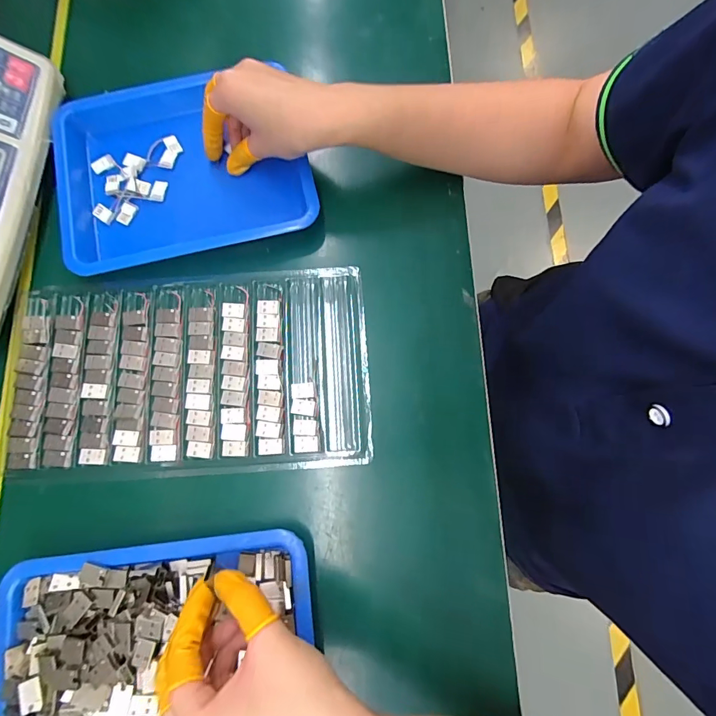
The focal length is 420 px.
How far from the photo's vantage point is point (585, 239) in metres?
1.15

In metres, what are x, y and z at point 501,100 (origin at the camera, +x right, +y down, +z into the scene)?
(0.112, -0.201, 0.325)

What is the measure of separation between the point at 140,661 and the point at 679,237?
39.8 cm

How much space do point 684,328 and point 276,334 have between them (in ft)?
0.88

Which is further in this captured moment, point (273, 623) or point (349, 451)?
point (349, 451)

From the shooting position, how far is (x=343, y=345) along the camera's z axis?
35.2 cm

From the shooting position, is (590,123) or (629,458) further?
(590,123)

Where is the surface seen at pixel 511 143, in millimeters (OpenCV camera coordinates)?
(124, -174, 337)

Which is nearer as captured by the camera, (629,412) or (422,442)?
(629,412)

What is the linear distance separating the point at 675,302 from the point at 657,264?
0.03 metres

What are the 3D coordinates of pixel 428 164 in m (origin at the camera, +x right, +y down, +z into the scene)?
(0.059, -0.164, 0.351)

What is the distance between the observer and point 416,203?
38.4 cm

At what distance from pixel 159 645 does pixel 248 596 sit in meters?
0.10

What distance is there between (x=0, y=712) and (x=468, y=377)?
398mm

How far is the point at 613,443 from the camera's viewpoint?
0.735 feet

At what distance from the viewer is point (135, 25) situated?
506 millimetres

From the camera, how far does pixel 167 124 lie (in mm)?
402

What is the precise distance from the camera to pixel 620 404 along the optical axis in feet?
0.72

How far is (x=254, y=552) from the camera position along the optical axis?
30.3cm

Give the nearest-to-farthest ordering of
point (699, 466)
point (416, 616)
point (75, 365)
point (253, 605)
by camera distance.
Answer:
point (699, 466)
point (253, 605)
point (416, 616)
point (75, 365)

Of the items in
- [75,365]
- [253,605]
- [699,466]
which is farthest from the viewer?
[75,365]

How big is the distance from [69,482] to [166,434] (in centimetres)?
8.3

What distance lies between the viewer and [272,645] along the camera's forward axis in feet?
0.72
